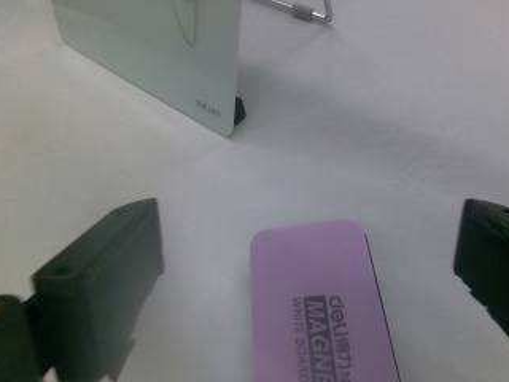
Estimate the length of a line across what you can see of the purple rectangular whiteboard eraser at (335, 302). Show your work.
Physical span ≈ 4.9 cm
Edges: (254, 305), (381, 301)
Span in pixels = √((381 − 254)² + (305 − 301)²) = 127 px
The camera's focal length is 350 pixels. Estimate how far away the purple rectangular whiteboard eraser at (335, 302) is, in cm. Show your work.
Depth = focal length × physical span ÷ span in pixels = 350 × 4.9 ÷ 127 = 13.5 cm
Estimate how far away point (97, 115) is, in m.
0.251
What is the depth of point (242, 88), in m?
0.251
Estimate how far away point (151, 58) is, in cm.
23.7
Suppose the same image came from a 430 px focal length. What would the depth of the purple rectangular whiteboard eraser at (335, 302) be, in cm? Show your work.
Depth = focal length × physical span ÷ span in pixels = 430 × 4.9 ÷ 127 = 16.6 cm
